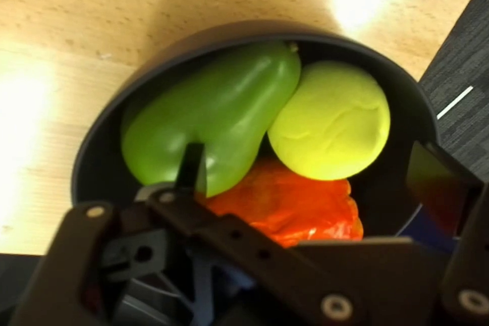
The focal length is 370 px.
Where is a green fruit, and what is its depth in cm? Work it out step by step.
Position in the image: (217, 109)
Endpoints: (126, 162), (292, 93)
Apparent size = sqrt((292 - 126)^2 + (162 - 93)^2) = 180 px
Actual size ≈ 7.9 cm
Depth = focal length * actual size / apparent size = 370 * 7.9 / 180 = 16.2 cm
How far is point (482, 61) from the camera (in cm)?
128.5
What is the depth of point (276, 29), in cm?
13.4
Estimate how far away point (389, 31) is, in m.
0.20
